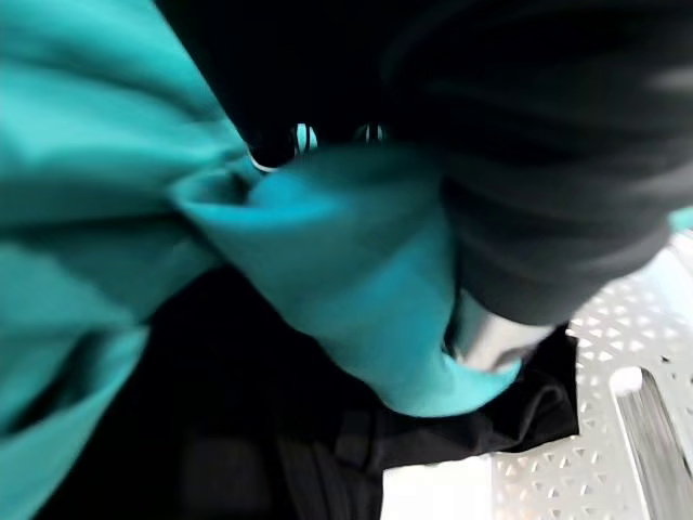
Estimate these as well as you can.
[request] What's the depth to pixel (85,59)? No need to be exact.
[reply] 73 mm from the camera.
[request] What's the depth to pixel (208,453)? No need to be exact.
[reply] Approximately 130 mm.
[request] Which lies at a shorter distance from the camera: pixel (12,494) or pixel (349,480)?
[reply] Pixel (12,494) is in front.
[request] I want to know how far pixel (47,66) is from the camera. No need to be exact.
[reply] That's 68 mm.
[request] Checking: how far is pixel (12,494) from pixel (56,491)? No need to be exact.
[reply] ~61 mm
